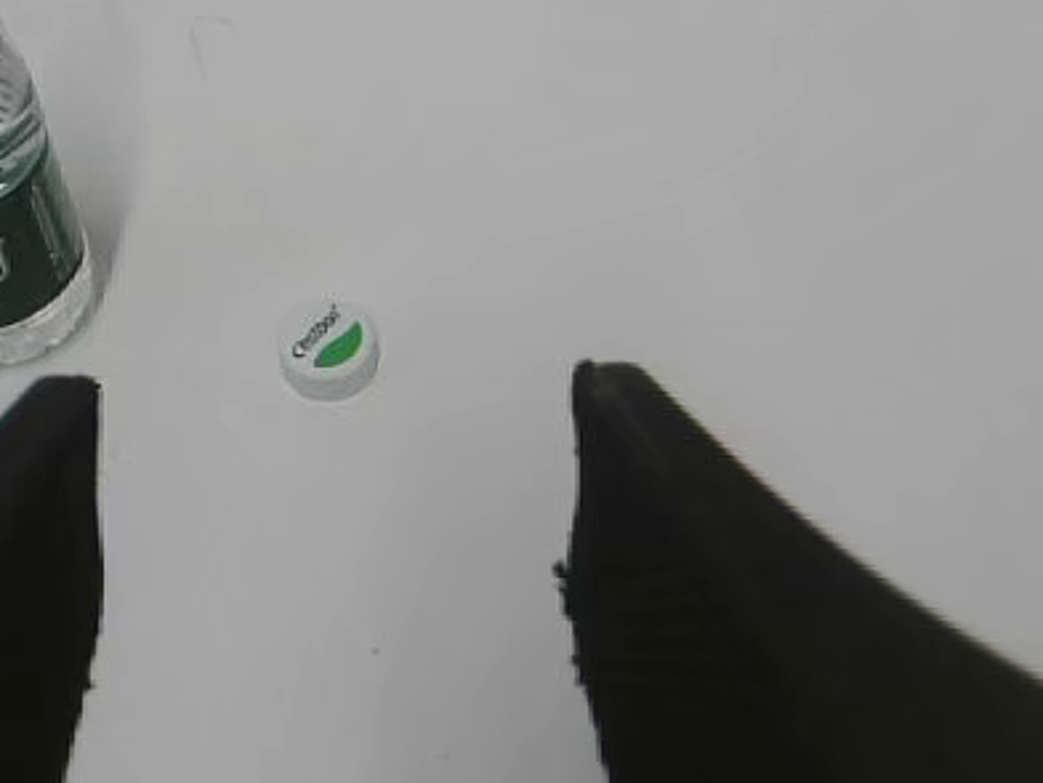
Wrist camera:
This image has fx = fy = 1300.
Query: Grasp planning: width of the white cap at (328, 342)? Round it.
Result: I'd estimate 3 cm.
Query: Work out how far the white cap at (328, 342) is from the camera's viewpoint. Round it.
Result: About 40 cm.
